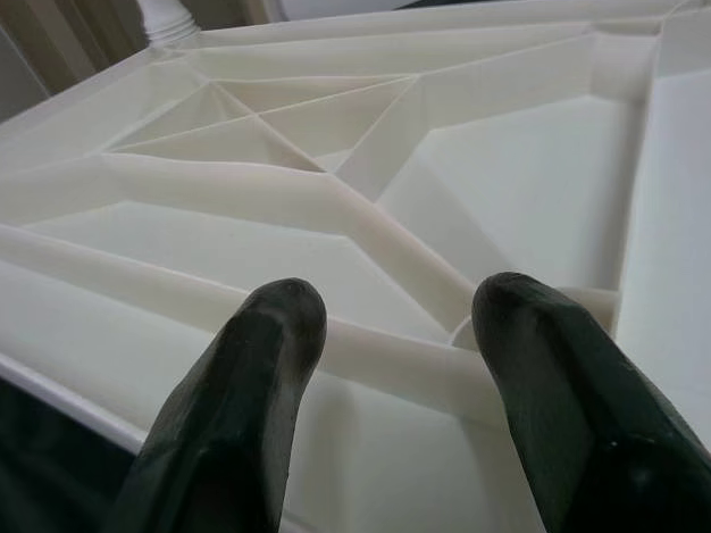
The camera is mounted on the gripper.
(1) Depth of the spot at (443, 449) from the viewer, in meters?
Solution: It's 0.113 m away.
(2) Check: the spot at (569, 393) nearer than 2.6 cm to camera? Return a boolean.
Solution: False
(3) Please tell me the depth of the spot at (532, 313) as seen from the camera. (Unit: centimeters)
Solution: Roughly 7.6 cm from the viewpoint.
